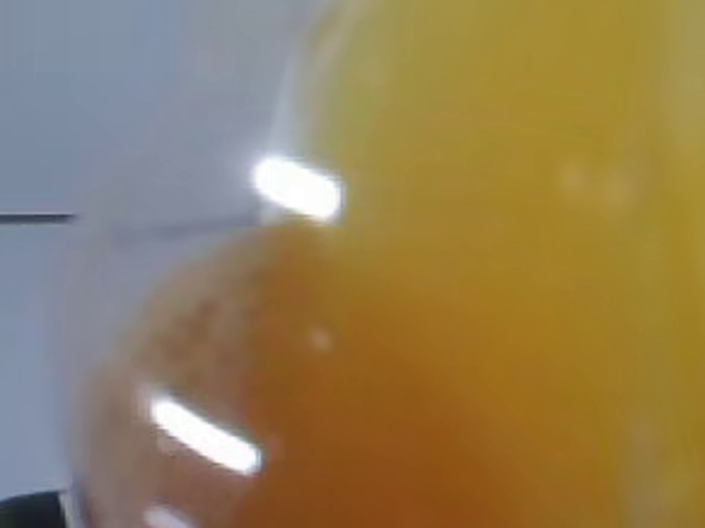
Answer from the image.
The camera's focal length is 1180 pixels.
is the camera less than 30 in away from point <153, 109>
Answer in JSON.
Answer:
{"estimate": true}
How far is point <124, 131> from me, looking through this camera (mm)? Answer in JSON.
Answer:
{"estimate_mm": 382}
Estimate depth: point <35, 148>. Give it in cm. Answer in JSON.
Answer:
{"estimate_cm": 37.3}
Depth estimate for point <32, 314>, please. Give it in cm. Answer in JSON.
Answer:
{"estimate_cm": 38.3}
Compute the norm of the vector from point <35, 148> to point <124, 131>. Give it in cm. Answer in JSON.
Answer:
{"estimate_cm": 2.7}
